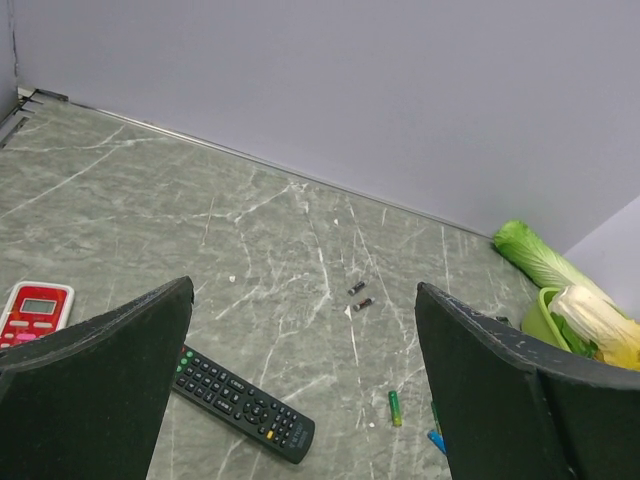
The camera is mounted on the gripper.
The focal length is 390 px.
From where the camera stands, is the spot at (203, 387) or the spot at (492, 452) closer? The spot at (492, 452) sits closer.
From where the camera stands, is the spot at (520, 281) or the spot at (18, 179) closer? The spot at (18, 179) sits closer.
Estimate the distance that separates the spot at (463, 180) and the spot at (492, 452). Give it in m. Somewhere around 0.803 m.
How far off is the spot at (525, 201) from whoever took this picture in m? Looks like 0.869 m.
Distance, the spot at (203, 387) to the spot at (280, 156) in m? Around 0.476 m, point to point.
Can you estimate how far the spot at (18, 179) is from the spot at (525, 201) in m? The distance is about 0.925 m.
